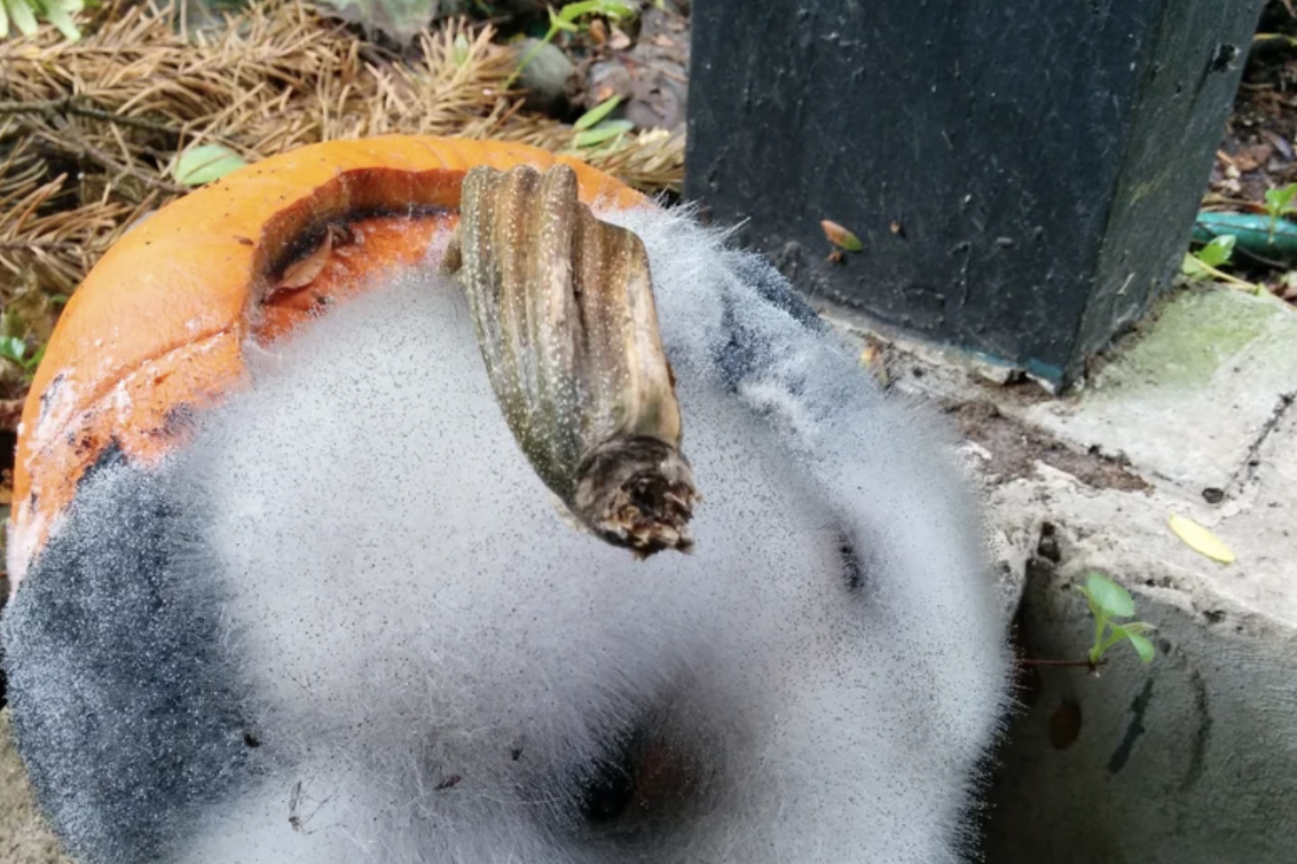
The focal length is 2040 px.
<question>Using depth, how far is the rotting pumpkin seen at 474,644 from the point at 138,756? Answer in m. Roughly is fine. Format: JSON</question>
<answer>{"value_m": 0.09}</answer>
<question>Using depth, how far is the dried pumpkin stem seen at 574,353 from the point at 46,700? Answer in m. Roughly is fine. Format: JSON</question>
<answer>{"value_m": 0.17}</answer>
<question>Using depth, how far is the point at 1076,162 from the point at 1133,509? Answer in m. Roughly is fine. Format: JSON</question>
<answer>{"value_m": 0.11}</answer>
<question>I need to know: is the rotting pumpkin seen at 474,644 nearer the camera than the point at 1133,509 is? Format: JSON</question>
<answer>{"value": true}</answer>
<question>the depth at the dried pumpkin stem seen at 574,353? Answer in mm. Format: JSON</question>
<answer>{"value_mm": 385}</answer>
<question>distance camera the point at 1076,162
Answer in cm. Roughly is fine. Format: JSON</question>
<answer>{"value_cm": 63}</answer>
